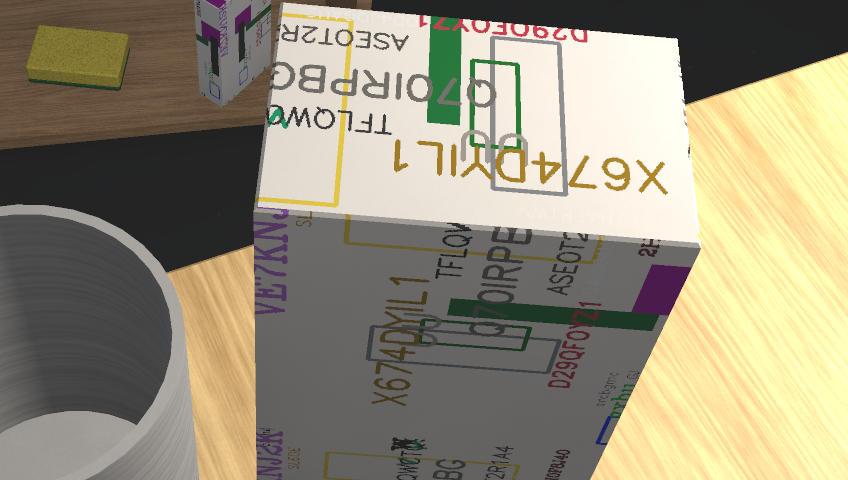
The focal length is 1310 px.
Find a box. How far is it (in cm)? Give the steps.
Pixel: (461, 243)
Opposite edges: (254, 240), (699, 240)
Size in the image = 699 - 254 = 445 px
Real size ~ 9.5 cm
Depth = focal length * real size / size in the image = 1310 * 9.5 / 445 = 28.0 cm
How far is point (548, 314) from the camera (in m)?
0.303
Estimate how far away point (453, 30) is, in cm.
30.8
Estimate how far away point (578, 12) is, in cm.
183.0
